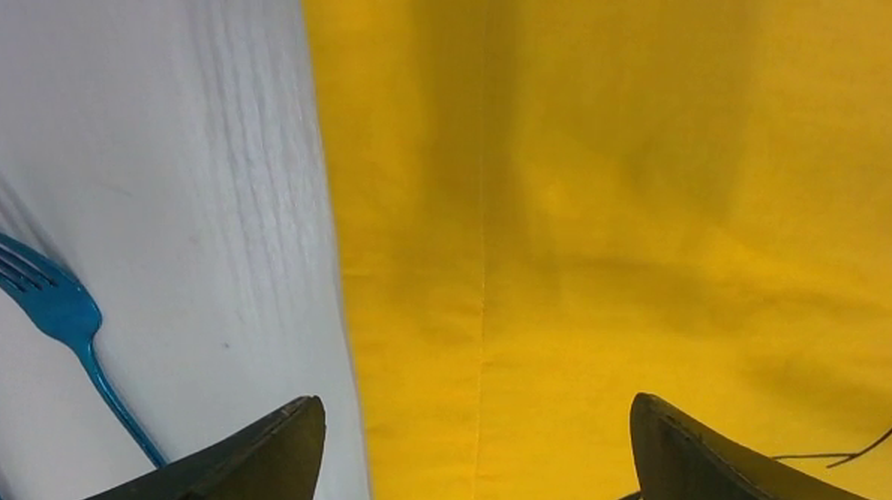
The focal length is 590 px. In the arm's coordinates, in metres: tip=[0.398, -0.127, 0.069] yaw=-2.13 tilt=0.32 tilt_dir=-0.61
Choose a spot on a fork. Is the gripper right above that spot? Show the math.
Fork: at (74, 333)
Where the gripper would land: (473, 313)
Gap right in the image: about -0.137 m
Gap up in the image: about -0.008 m
Image right, in the arm's axes = (cos(yaw), sin(yaw)) = (cos(-2.13), sin(-2.13)) = (-0.531, -0.848)
Image up, in the arm's axes = (-sin(yaw), cos(yaw)) = (0.848, -0.531)
Move = gap right * image right + gap up * image up = -0.137 * (-0.531, -0.848) + (-0.008) * (0.848, -0.531) = (0.066, 0.120) m
New position = tip + move = (0.398, -0.127) + (0.066, 0.120) = (0.464, -0.007) m
Length of the move = sqrt(0.066^2 + 0.120^2) = 0.137 m
Lined up (within 0.02 m)? 0.137 >= 0.02, so no
